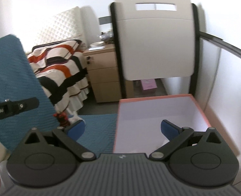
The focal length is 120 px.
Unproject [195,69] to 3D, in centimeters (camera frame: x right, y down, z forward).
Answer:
(30.5, -11.5, 40.9)

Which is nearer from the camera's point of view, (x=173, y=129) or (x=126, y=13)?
(x=173, y=129)

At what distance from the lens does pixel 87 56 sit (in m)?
0.950

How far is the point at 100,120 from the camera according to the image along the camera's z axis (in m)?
0.549

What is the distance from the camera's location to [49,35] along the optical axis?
1.088 m

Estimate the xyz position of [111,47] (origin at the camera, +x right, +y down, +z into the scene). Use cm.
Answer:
(-7.5, -41.6, 92.4)

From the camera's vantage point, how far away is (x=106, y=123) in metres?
0.526

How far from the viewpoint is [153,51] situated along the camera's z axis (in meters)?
0.394

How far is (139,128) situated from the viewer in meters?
0.479

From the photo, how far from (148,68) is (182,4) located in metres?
0.290

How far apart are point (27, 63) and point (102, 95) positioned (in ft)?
2.745

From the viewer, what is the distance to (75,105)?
919 mm

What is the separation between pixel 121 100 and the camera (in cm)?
46.6

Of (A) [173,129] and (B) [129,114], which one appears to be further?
(B) [129,114]

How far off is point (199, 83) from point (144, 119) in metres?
0.293

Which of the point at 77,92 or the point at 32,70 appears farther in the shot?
the point at 77,92

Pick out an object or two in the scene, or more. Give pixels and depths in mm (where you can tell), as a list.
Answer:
- folded white chair [155, 46]: 385 mm
- teal cloth [98, 129]: 506 mm
- orange box [199, 105]

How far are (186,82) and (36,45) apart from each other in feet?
5.561
